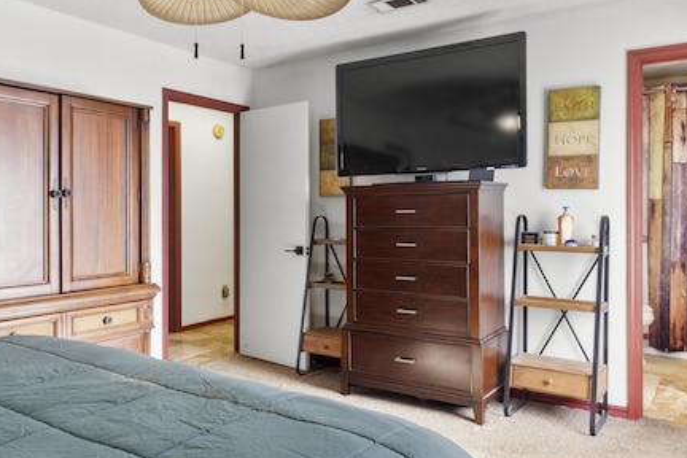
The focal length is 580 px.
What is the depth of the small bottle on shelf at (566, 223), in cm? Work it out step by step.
Endpoints: (564, 205), (566, 245)
Real span ≈ 22.6 cm
Apparent span = √((566 − 564)² + (245 − 205)²) = 40 px
Depth = focal length × real span / apparent span = 580 × 22.6 / 40 = 327.7 cm
